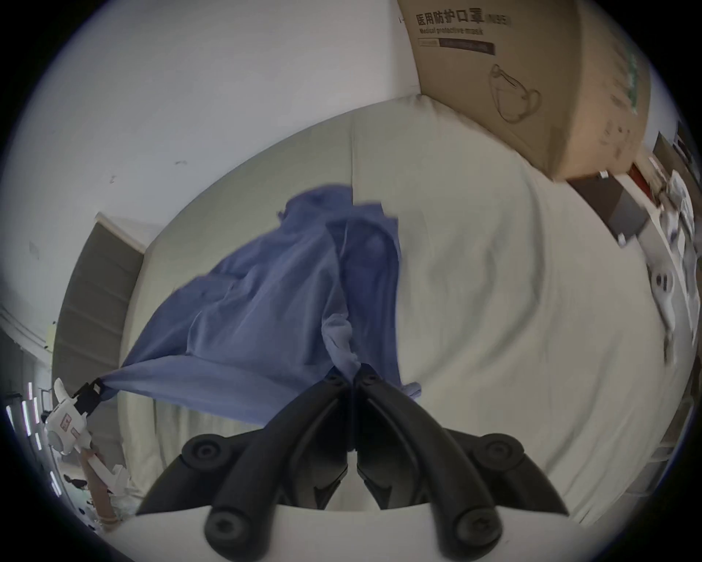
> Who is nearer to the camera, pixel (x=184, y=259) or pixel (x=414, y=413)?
pixel (x=414, y=413)
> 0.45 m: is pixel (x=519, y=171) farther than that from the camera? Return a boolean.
false
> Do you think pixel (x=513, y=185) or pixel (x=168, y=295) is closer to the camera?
pixel (x=513, y=185)
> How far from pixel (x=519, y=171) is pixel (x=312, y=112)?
0.648 m
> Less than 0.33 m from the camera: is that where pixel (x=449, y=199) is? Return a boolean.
true
